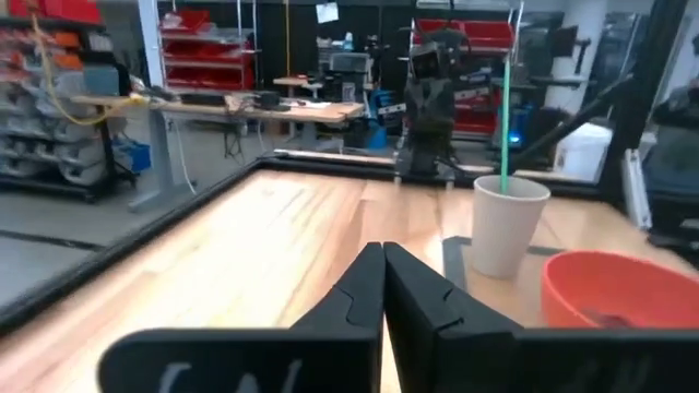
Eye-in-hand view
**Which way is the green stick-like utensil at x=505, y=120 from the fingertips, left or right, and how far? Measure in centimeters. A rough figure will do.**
From here, 20cm right.

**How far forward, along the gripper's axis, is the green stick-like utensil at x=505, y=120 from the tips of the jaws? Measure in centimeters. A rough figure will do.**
Still 39cm.

